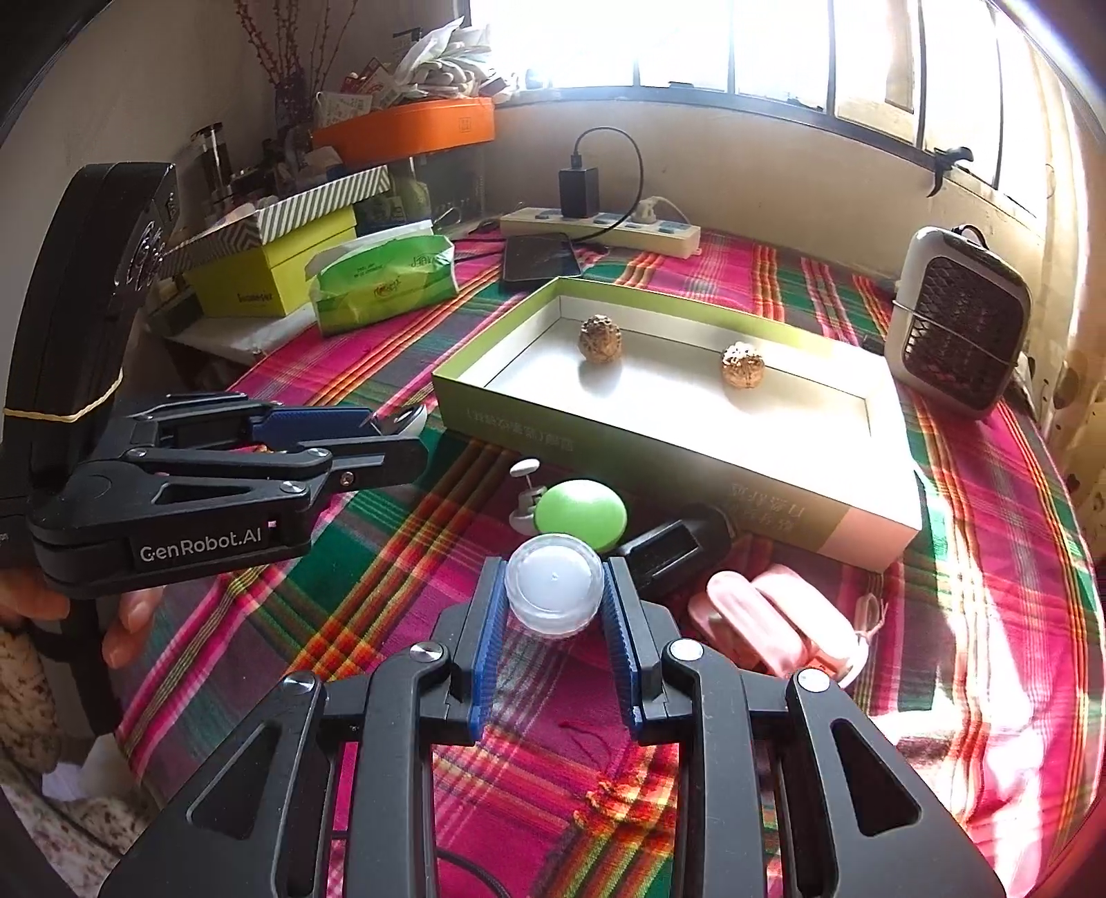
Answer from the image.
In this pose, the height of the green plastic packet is 5.4cm.
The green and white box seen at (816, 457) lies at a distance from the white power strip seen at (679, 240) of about 32.2cm.
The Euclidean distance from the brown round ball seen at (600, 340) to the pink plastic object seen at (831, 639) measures 20.4cm.
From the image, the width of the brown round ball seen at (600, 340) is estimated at 2.7cm.
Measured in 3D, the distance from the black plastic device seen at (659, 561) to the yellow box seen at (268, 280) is 48.2cm.
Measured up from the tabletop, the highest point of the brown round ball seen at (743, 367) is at 2.5cm.
